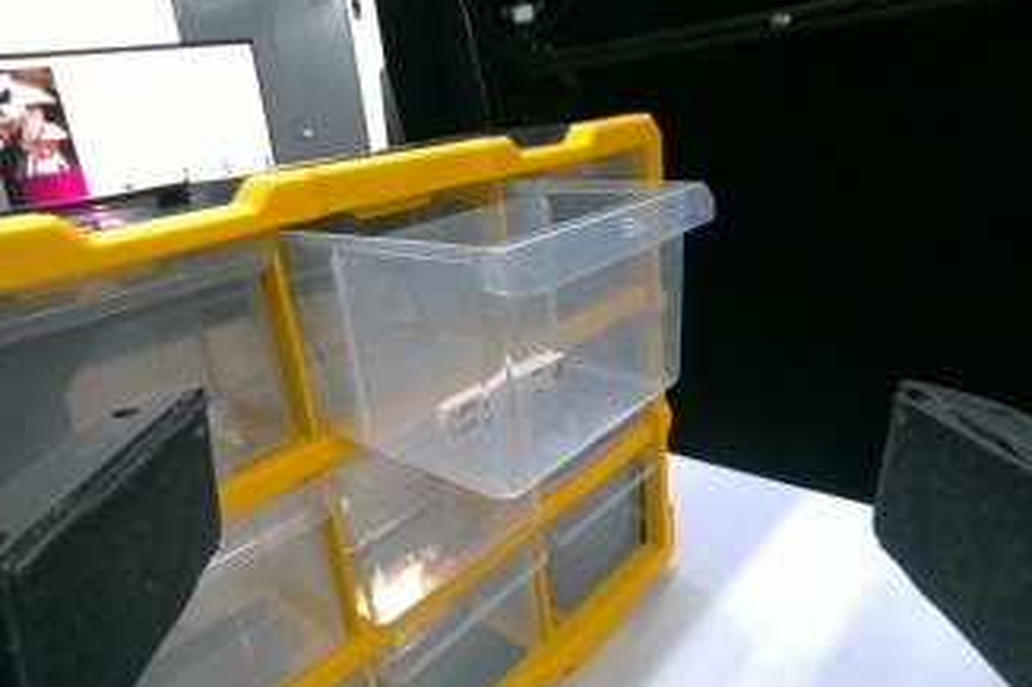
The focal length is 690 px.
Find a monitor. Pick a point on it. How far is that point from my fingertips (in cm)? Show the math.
Where the fingertips would meet: at (528, 412), depth: about 11.4 cm
Monitor: at (112, 121), depth: about 151.2 cm
Ahead = object depth - fingertip depth = 151.2 - 11.4 = 139.8 cm
Right of the fingertips: about -80.0 cm
Down from the fingertips: about -55.1 cm
Straight-line distance = sqrt(ahead^2 + right^2 + down^2) = sqrt(139.8^2 + (-80.0)^2 + (-55.1)^2) = 170.2 cm
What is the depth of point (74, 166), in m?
1.495
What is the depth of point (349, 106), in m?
4.132
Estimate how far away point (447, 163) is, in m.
0.290
